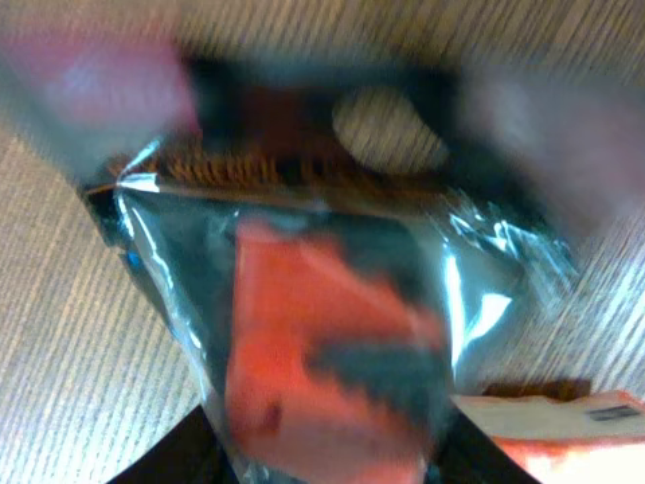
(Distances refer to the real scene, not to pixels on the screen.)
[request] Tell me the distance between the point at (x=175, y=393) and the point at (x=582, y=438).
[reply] About 10.5 cm
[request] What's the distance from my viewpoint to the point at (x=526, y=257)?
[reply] About 11.9 cm
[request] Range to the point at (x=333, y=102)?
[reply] About 12.2 cm
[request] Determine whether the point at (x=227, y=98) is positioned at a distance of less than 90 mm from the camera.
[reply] No
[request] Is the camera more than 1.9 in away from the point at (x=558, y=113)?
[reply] Yes
